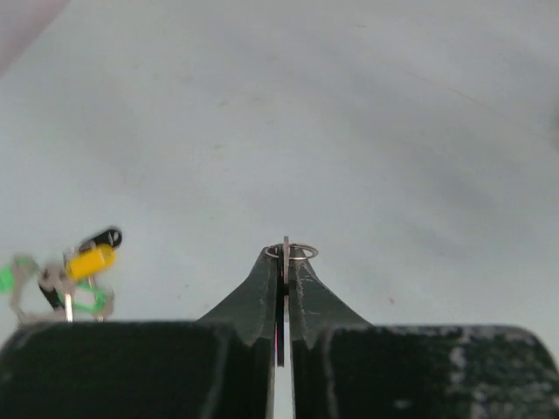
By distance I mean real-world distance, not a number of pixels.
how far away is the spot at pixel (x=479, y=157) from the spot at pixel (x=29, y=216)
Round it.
Around 46 centimeters
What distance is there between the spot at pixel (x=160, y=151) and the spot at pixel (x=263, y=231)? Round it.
Around 14 centimeters
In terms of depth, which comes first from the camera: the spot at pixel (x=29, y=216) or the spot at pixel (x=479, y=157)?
The spot at pixel (x=479, y=157)
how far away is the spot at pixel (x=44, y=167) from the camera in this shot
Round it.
Around 41 centimeters
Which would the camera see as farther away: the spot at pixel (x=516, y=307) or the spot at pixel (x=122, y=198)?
The spot at pixel (x=122, y=198)
